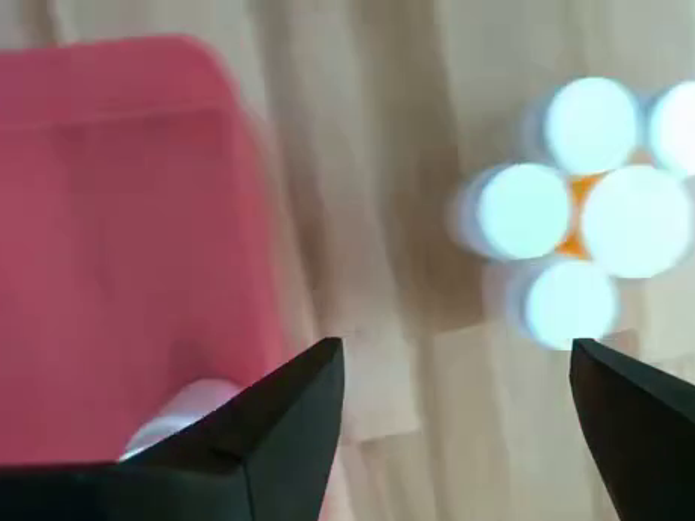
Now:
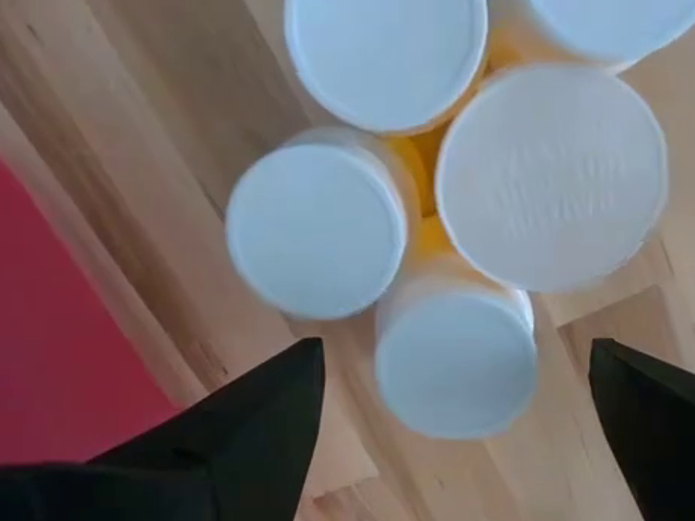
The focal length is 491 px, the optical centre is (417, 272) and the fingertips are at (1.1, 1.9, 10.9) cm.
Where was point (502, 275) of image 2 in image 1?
[604, 262]
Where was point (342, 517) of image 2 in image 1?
[376, 465]
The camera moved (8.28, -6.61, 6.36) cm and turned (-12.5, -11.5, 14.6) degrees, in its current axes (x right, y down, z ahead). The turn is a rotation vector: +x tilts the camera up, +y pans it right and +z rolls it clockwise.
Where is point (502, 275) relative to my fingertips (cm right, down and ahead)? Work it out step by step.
In image 1: (604, 262)
Lens distortion: small
Without the rotation = (604, 262) rotated by (12.5, 11.5, -14.6) degrees = (713, 78)
Disparity in x = 713 − 502 = 211 px
Pixels from centre = 713 − 417 = 296 px
Depth = (focal length × move right − pixels from centre × move ahead) / disparity = (491 × 8.28 − 296 × 6.36) / 211 = (4065.48 − 1882.56) / 211 = 2182.92 / 211 = 10.3 cm
Right of the camera = (x − centre x) × depth / focal length = (502 − 417) × 10.3 / 491 = 1.8 cm
Down from the camera = (y − centre y) × depth / focal length = (275 − 272) × 10.3 / 491 = 0.1 cm
Offset = (right, down, depth) − fingertips = (1.8, 0.1, 10.3) − (1.1, 1.9, 10.9) = (0.7, -1.8, -0.6) cm
Between the fingers? no
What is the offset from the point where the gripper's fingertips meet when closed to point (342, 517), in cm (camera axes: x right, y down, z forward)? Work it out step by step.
In image 1: (376, 465)
Lens distortion: small
Without the rotation = (376, 465) rotated by (12.5, 11.5, -14.6) degrees = (508, 343)
Disparity in y = 343 − 517 = -174 px
Pixels from centre = 343 − 272 = 71 px
Depth = (focal length × move down − pixels from centre × move ahead) / disparity = (491 × (-6.61) − 71 × 6.36) / (-174) = (-3245.51 − 451.56) / (-174) = -3697.07 / (-174) = 21.2 cm
Right of the camera = (x − centre x) × depth / focal length = (342 − 417) × 21.2 / 491 = -3.2 cm
Down from the camera = (y − centre y) × depth / focal length = (517 − 272) × 21.2 / 491 = 10.6 cm
Offset = (right, down, depth) − fingertips = (-3.2, 10.6, 21.2) − (1.1, 1.9, 10.9) = (-4.3, 8.7, 10.3) cm
Between the fingers? no
